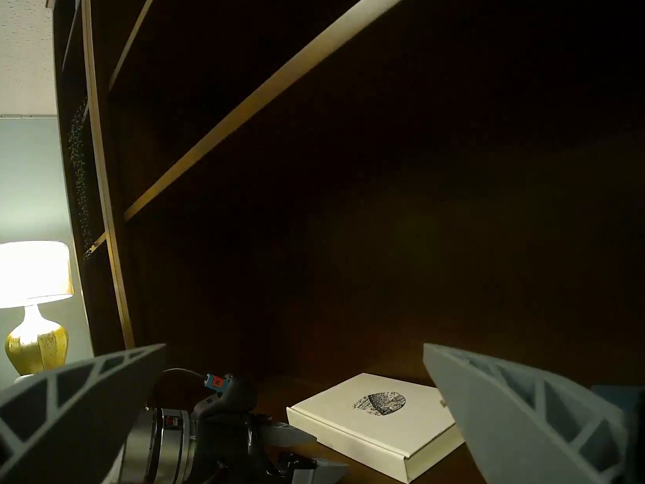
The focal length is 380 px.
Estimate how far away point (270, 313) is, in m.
0.863
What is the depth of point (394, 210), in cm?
56.0
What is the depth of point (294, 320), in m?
0.793
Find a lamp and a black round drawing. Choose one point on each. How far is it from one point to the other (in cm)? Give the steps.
Lamp: pixel (27, 274), depth: about 178.8 cm
Black round drawing: pixel (382, 403), depth: about 50.8 cm
Difference across the image: about 148.2 cm
Depth difference = 178.8 - 50.8 = 128.0 cm
Distance = sqrt(difference across the image^2 + depth difference^2) = sqrt(148.2^2 + 128.0^2) = 195.8 cm
